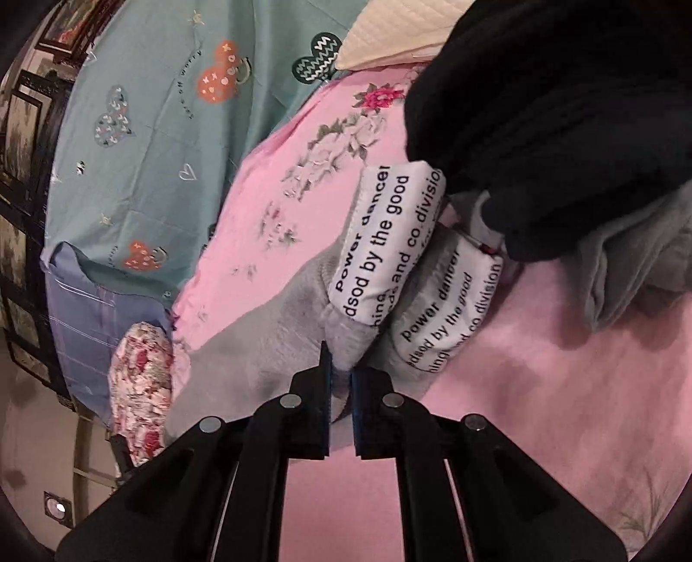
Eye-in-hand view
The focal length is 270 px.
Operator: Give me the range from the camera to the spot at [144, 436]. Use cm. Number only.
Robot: 51
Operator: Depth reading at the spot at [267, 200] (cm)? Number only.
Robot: 49
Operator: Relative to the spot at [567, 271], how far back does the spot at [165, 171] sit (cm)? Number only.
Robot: 43
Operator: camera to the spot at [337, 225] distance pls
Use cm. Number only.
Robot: 29
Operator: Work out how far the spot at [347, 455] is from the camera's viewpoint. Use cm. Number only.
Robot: 16
